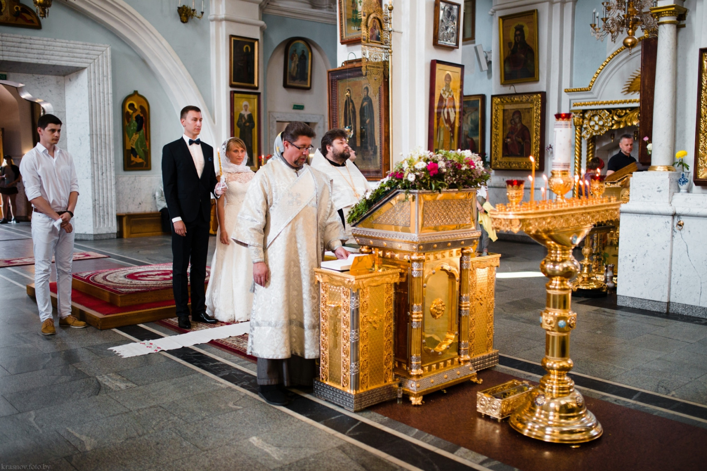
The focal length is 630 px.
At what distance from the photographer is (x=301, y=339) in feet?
12.7

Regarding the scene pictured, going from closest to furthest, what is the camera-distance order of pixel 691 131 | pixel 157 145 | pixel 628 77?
1. pixel 691 131
2. pixel 628 77
3. pixel 157 145

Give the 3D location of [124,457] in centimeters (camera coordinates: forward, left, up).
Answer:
(304, 111, -107)

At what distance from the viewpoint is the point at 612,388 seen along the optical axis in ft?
13.3

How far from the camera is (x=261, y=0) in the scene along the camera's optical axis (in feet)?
42.3

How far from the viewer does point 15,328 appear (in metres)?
5.50

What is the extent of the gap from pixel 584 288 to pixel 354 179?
10.4 ft

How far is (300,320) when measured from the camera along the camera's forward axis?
3877mm

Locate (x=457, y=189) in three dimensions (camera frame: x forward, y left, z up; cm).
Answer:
(396, -65, 29)

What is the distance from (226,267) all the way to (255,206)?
204 cm

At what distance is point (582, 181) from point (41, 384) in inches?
139

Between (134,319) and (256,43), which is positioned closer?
(134,319)

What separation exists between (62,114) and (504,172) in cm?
868

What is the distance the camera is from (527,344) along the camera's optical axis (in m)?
5.10

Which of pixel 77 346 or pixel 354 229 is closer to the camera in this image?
pixel 354 229

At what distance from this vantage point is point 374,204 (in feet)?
13.3

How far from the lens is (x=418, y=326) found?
12.6ft

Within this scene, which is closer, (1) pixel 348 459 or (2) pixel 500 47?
(1) pixel 348 459

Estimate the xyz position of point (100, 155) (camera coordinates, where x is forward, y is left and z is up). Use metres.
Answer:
(11.79, 4.73, 1.49)

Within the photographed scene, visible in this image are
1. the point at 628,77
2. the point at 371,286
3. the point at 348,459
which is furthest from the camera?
the point at 628,77

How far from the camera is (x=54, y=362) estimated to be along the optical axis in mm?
4559

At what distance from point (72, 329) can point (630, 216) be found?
5.48 meters

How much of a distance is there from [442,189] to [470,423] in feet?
4.49
